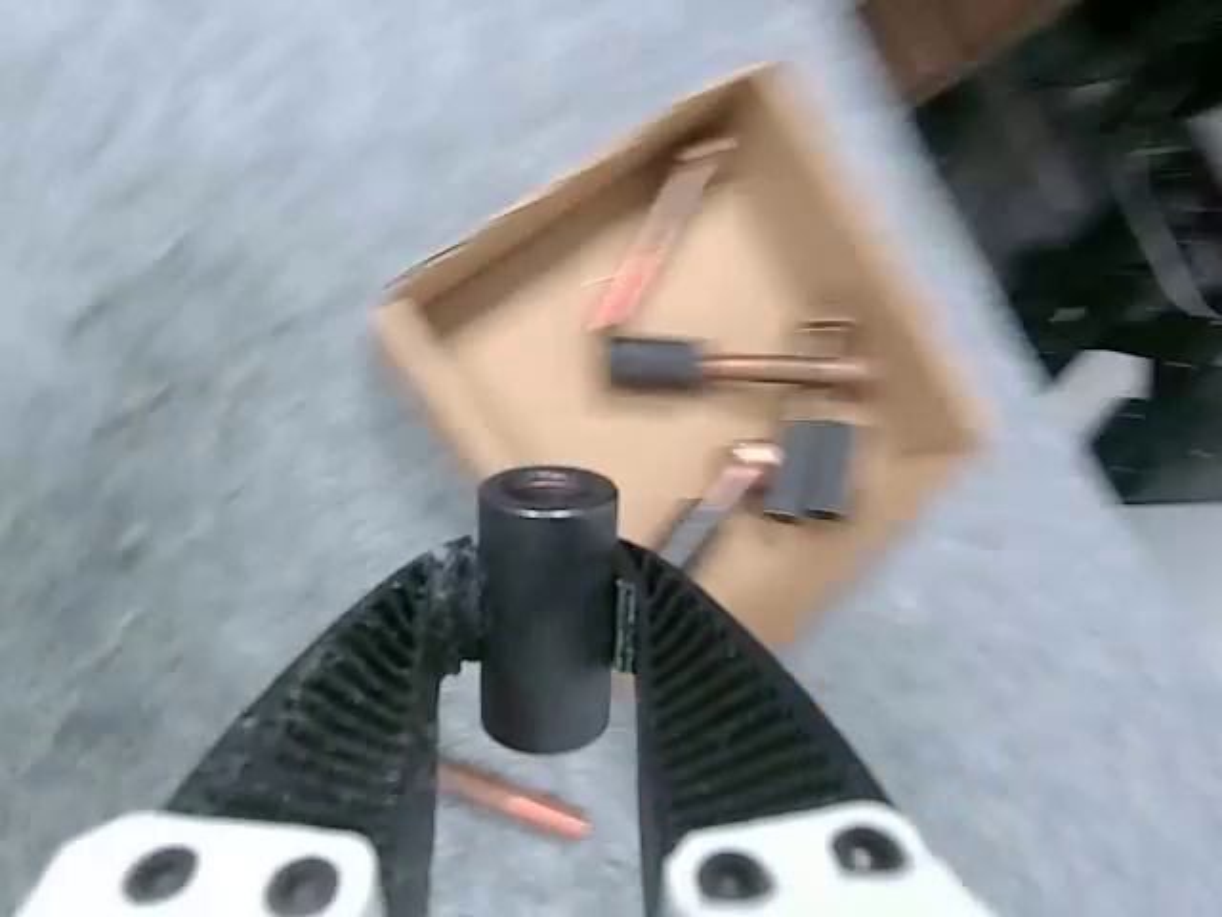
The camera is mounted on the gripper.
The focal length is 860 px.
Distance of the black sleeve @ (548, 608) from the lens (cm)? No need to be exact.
roughly 12 cm
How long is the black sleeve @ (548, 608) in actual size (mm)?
roughly 43 mm
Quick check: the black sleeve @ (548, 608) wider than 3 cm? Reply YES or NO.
NO
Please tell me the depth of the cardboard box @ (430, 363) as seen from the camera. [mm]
roughly 250 mm
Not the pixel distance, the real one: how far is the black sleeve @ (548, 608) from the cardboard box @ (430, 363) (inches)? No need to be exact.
roughly 6 in
